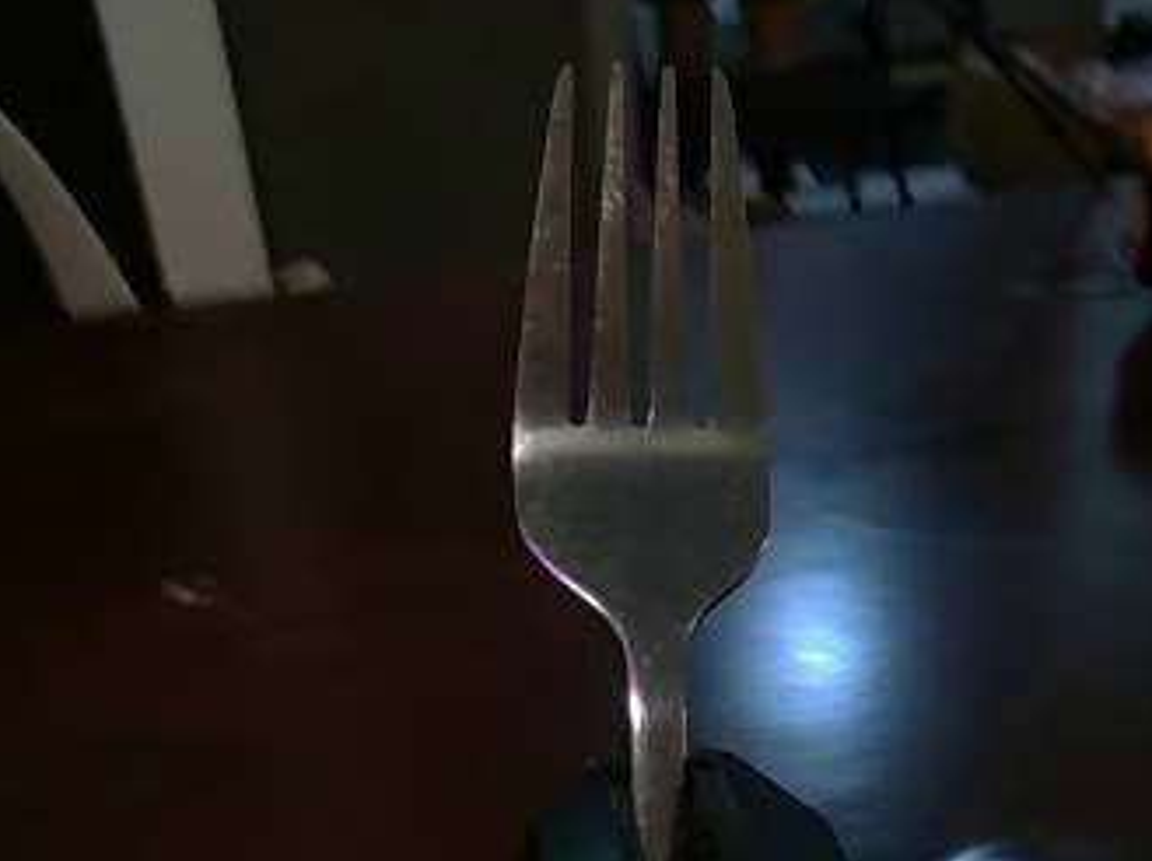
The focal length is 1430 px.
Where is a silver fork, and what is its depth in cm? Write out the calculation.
Location: (642, 509)
Edges: (515, 509), (763, 491)
Apparent size = √((763 − 515)² + (509 − 491)²) = 249 px
Real size ≈ 2.2 cm
Depth = focal length × real size ÷ apparent size = 1430 × 2.2 ÷ 249 = 12.6 cm
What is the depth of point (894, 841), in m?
0.26
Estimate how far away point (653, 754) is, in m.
0.11
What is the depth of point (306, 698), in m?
0.33
